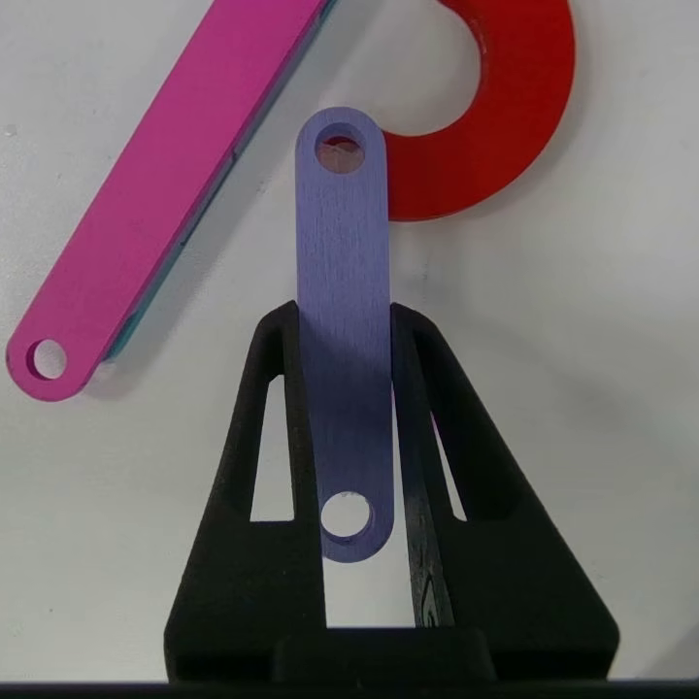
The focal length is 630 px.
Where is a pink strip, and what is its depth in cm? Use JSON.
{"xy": [197, 124], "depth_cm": 13.6}
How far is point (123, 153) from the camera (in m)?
0.138
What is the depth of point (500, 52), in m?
0.138
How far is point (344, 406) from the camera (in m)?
0.122
